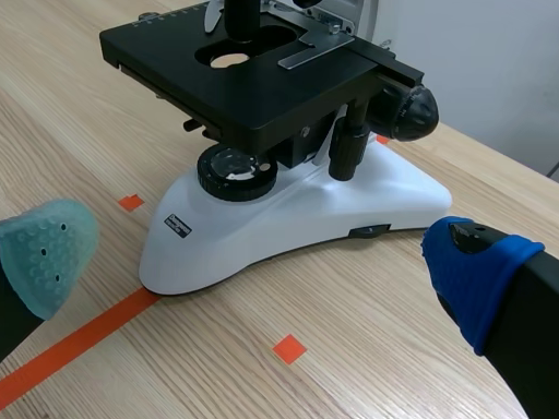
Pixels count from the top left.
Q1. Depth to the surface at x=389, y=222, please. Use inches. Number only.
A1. 15.8

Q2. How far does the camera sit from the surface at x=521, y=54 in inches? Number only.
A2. 47.2

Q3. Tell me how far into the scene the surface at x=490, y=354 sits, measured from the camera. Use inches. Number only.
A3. 3.7

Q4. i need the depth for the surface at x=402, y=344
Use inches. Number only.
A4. 13.5

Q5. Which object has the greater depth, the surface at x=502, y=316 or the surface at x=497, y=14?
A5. surface at x=497, y=14

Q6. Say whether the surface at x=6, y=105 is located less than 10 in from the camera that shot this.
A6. nope

